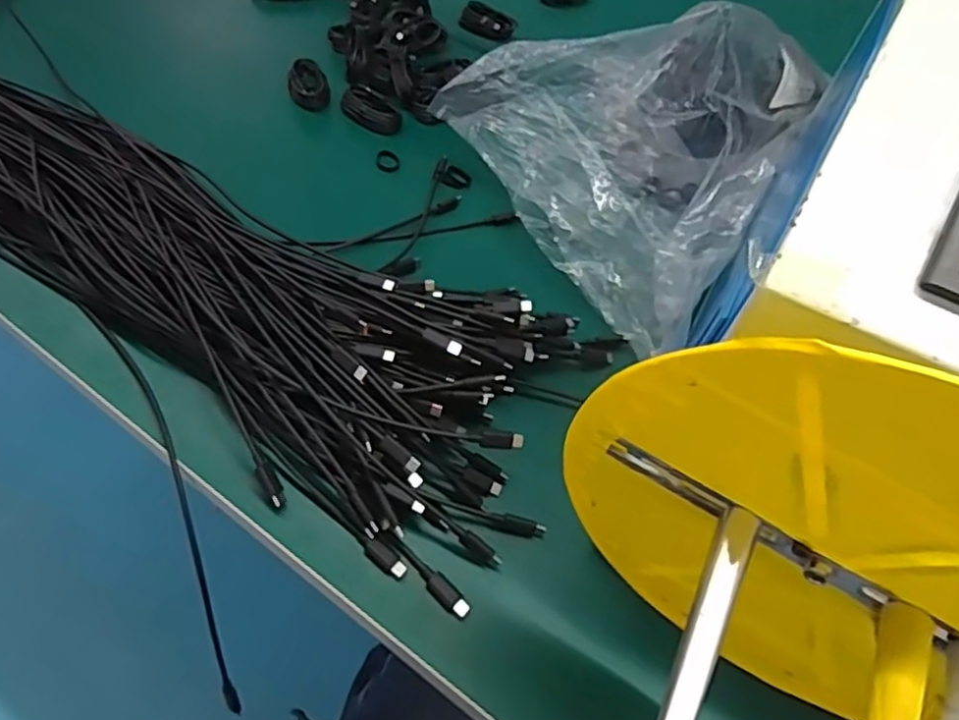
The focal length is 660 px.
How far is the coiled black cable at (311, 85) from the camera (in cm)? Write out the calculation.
Edges: (308, 58), (309, 111)
True size: about 5.8 cm
Apparent size = sqrt((309 - 308)^2 + (111 - 58)^2) = 53 px
Depth = focal length * true size / apparent size = 660 * 5.8 / 53 = 72.2 cm
